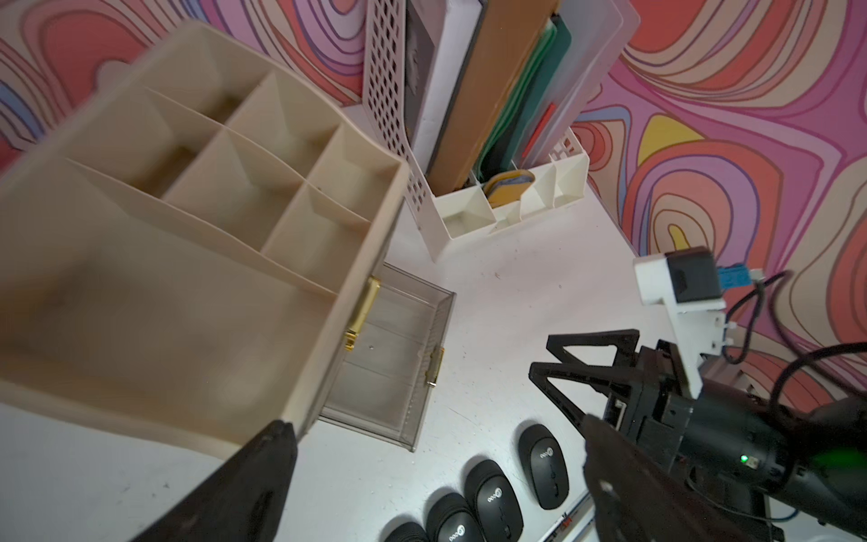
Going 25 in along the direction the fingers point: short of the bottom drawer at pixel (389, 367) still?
nope
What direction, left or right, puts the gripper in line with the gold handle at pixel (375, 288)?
left
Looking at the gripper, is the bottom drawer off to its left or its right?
left
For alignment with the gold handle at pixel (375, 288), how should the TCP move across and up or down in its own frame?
left by 1.8 in; down by 1.1 in
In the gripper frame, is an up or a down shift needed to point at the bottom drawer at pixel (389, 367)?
down
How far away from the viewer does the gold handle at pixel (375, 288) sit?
8.9 in
